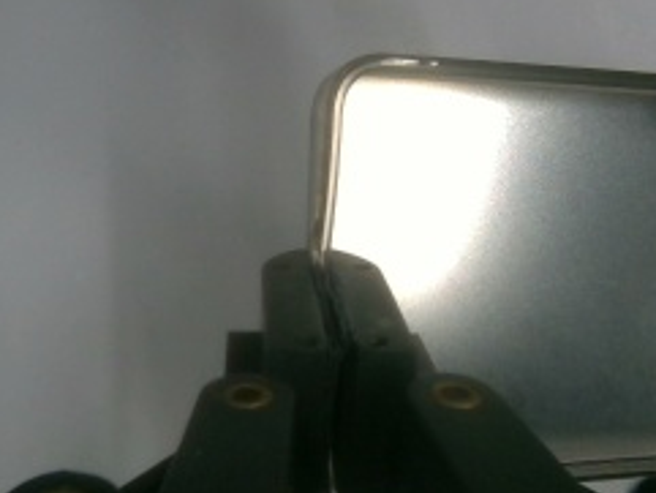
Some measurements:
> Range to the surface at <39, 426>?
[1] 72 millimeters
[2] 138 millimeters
2
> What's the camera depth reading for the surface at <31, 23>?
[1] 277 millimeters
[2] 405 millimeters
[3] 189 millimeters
3
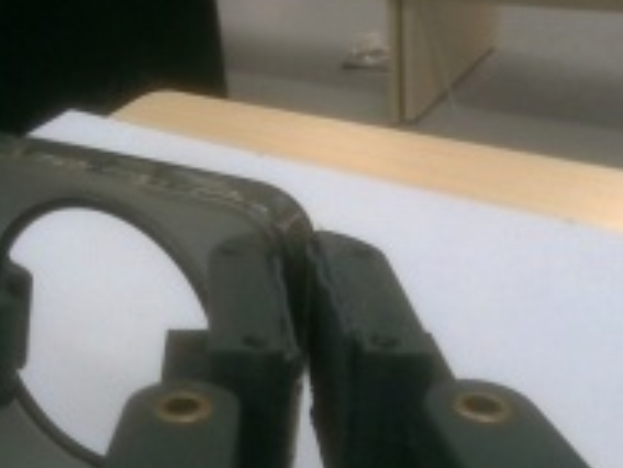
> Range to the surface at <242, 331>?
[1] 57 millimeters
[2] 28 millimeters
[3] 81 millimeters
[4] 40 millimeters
3
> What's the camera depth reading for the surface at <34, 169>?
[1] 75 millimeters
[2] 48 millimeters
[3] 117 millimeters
3
